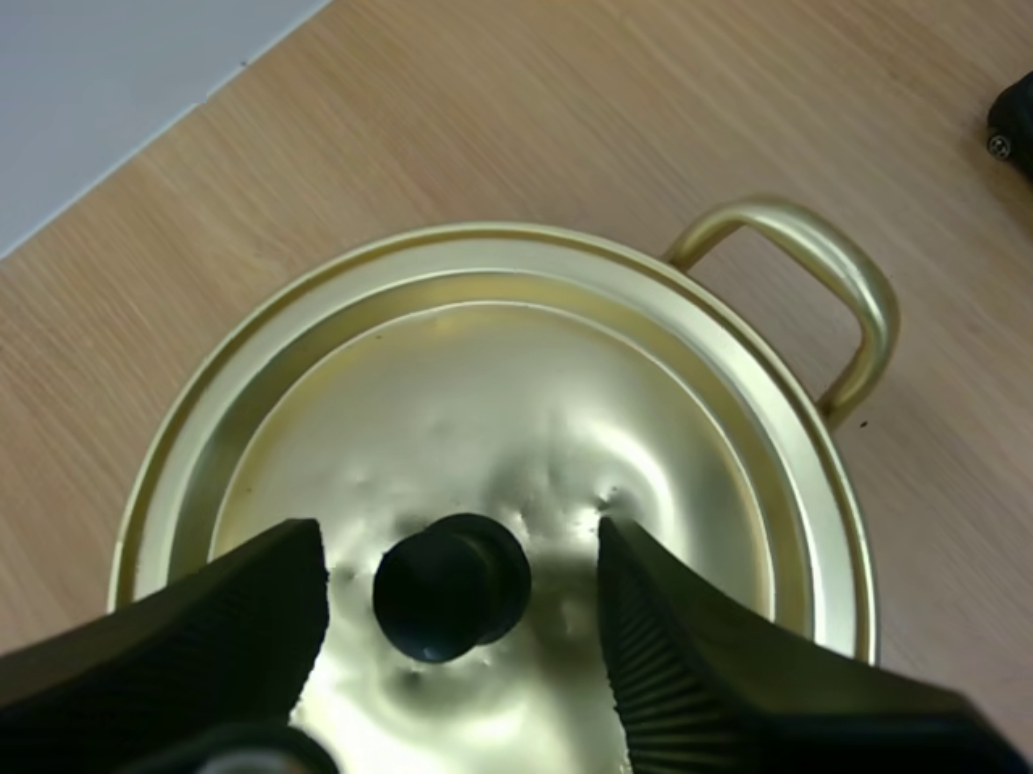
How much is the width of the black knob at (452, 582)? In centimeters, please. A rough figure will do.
3 cm

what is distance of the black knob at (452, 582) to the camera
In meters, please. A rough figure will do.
0.12 m

